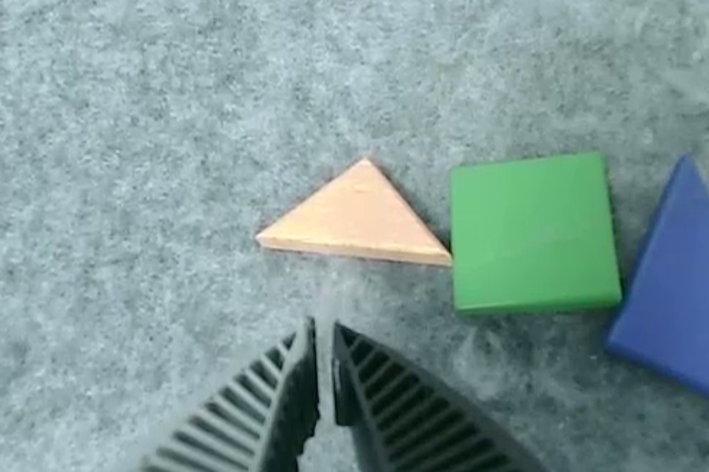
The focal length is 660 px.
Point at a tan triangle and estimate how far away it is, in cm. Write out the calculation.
Location: (354, 217)
Edge pixels: (353, 256), (363, 157)
Span in pixels = √((363 − 353)² + (256 − 157)²) = 100 px
Physical span ≈ 2.7 cm
Distance = focal length × physical span / span in pixels = 660 × 2.7 / 100 = 17.8 cm
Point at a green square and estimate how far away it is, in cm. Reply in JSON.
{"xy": [533, 234], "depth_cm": 15.1}
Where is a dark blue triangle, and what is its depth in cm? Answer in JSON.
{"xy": [706, 306], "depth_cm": 14.6}
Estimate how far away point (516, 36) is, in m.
0.18
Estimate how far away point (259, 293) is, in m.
0.17
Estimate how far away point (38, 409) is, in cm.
17.5
